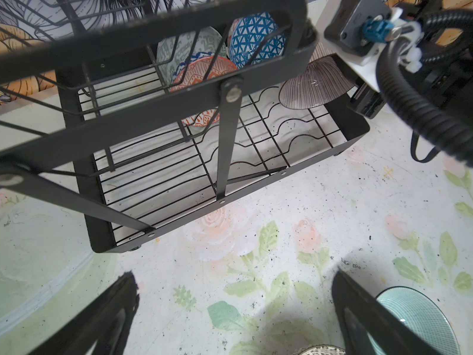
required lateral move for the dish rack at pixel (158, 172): Left.
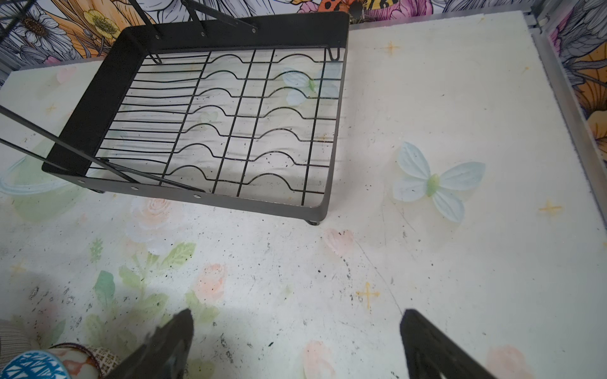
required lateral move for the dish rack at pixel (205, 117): Left.
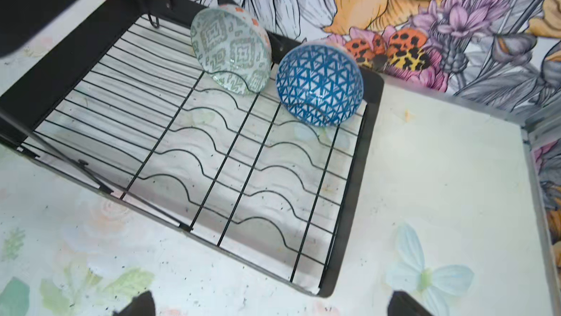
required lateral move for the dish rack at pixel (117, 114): Left.
